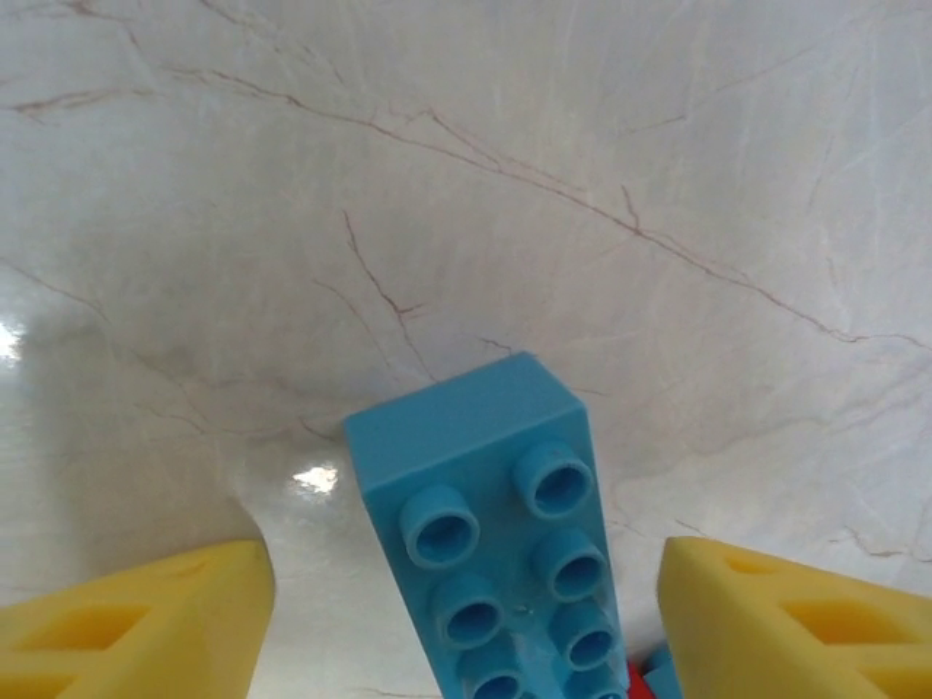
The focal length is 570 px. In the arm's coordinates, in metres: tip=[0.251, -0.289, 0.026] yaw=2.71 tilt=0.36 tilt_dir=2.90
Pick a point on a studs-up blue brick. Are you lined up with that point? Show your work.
Studs-up blue brick: at (476, 465)
Spot straight below the gripper: (462, 567)
Error right in the image ~ -0.001 m
Error up in the image ~ 0.027 m
Image right, in the arm's axes = (cos(yaw), sin(yaw)) = (cos(2.71), sin(2.71)) = (-0.908, 0.418)
Image up, in the arm's axes = (-sin(yaw), cos(yaw)) = (-0.418, -0.908)
Move = error right * image right + error up * image up = -0.001 * (-0.908, 0.418) + 0.027 * (-0.418, -0.908) = (-0.010, -0.025) m
New position = tip + move = (0.251, -0.289) + (-0.010, -0.025) = (0.241, -0.314) m
Length of the move = sqrt((-0.010)**2 + (-0.025)**2) = 0.027 m
Lined up (within 0.02 m)? 0.027 >= 0.02, so no
